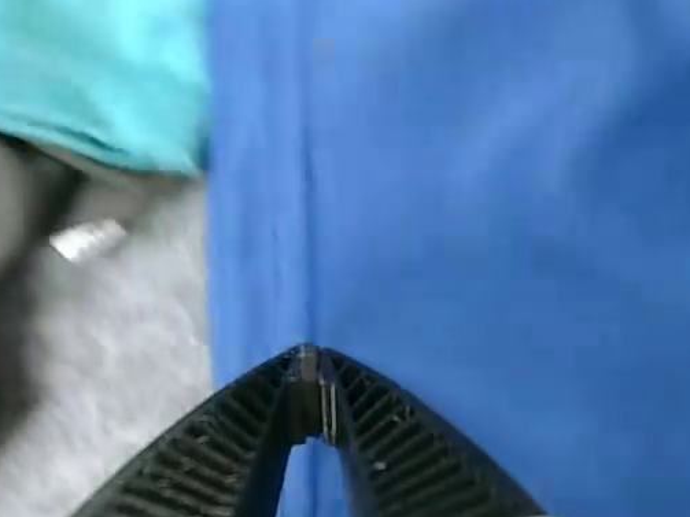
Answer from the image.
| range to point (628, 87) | 0.124 meters |
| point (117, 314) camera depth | 0.145 meters |
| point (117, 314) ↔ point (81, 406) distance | 0.025 meters |
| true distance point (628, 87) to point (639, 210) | 0.025 meters |
